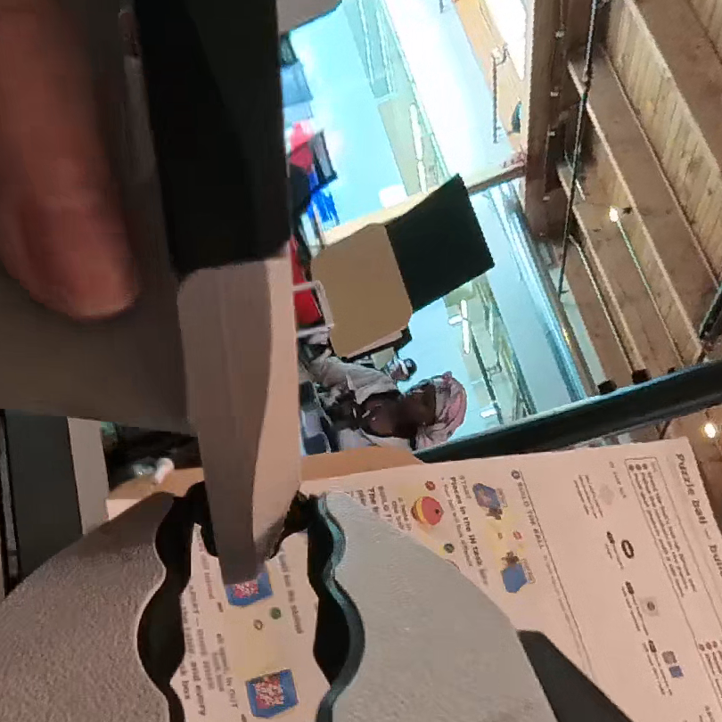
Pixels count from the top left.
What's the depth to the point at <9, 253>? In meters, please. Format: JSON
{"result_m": 0.091}

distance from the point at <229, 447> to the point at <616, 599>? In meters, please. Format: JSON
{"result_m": 0.444}

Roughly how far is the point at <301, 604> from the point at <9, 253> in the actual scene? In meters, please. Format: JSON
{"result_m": 0.343}

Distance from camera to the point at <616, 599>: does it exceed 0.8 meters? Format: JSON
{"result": false}

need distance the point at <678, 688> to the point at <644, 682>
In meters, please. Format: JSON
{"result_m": 0.027}

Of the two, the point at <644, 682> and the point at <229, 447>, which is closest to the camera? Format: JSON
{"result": "point at <229, 447>"}

